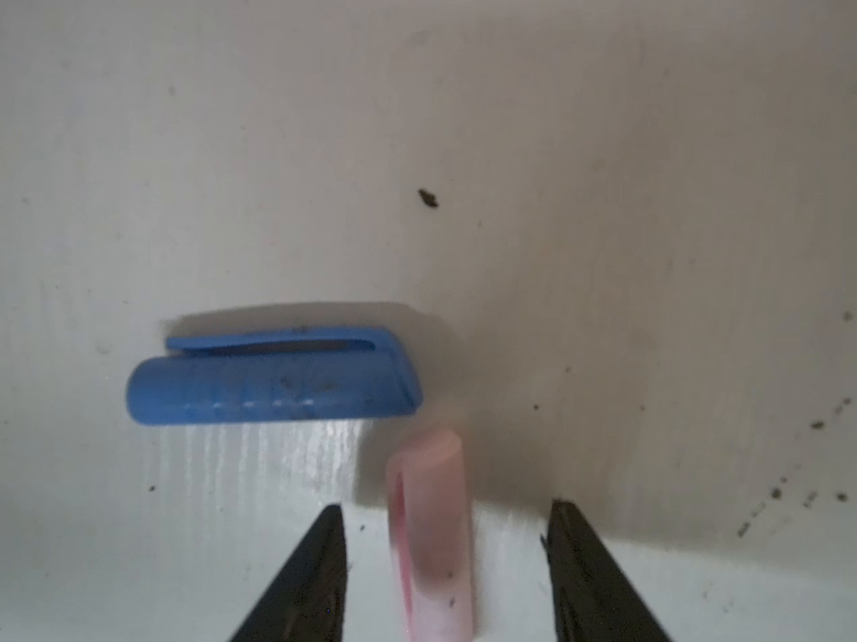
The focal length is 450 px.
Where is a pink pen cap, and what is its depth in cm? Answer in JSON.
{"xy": [425, 467], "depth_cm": 9.1}
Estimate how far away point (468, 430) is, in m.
0.098
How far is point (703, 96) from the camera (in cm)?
7.9
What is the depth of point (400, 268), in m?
0.090
